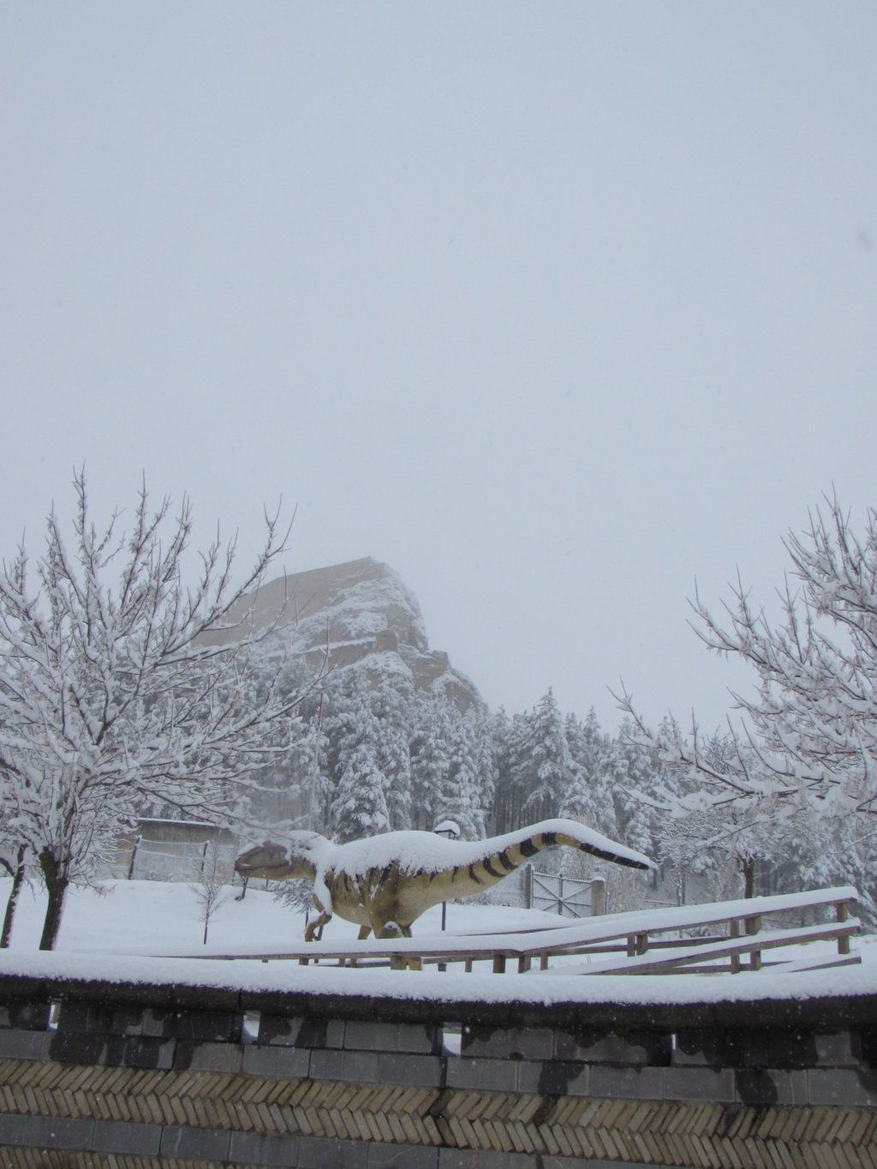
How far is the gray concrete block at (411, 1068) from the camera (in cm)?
440.6
